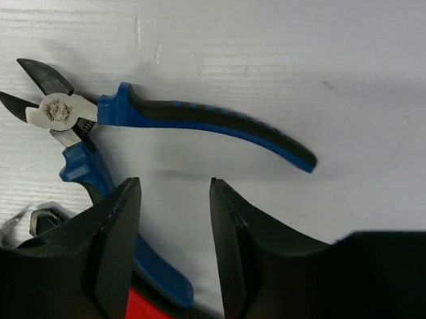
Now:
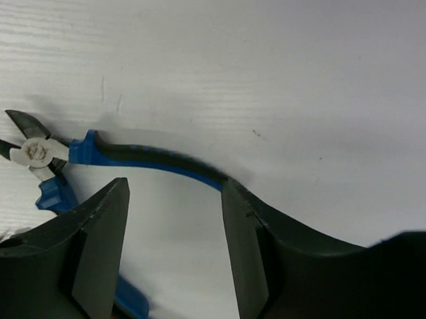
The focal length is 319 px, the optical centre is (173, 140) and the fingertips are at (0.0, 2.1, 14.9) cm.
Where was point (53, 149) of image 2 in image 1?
[78, 107]
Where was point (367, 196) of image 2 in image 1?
out of view
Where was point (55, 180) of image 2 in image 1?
[81, 146]
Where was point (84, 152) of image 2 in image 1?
[117, 110]
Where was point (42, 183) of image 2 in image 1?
[66, 150]
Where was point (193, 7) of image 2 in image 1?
out of view
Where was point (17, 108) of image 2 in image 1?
[31, 58]
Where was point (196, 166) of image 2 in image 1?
[254, 127]
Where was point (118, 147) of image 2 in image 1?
[158, 104]
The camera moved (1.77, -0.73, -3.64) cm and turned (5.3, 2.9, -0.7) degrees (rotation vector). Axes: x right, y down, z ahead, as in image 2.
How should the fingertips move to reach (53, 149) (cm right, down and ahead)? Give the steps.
In image 1: (78, 107)
Lens distortion: small
With the camera's turn undone = (78, 107) rotated by (-5.3, -2.9, 0.7) degrees = (61, 135)
Parallax in y = 135 - 149 = -14 px
Pixels from centre = 135 - 140 = -5 px
Depth = (focal length × move down - pixels from centre × move ahead) / parallax = (319 × (-0.73) - (-5) × (-3.64)) / (-14) = (-232.87 - 18.2) / (-14) = -251.07 / (-14) = 17.9 cm
Right of the camera = (x - centre x) × depth / focal length = (53 - 173) × 17.9 / 319 = -6.7 cm
Down from the camera = (y - centre y) × depth / focal length = (149 - 140) × 17.9 / 319 = 0.5 cm
From the fingertips = (right, down, depth) - fingertips = (-6.7, 0.5, 17.9) - (0.0, 2.1, 14.9) = (-6.7, -1.6, 3.0) cm
If I closed now, would that point be between the fingertips? no
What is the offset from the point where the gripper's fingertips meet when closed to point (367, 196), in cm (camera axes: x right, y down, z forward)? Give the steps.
In image 1: out of view, so can't triangulate
Depth by eye ≈ 21.7 cm
Right of the camera ≈ 13.4 cm
Down from the camera ≈ 3.8 cm
From the fingertips = (right, down, depth) - fingertips = (13.4, 3.8, 21.7) - (0.0, 2.1, 14.9) = (13.4, 1.7, 6.8) cm
If I closed now, would that point be between the fingertips? no
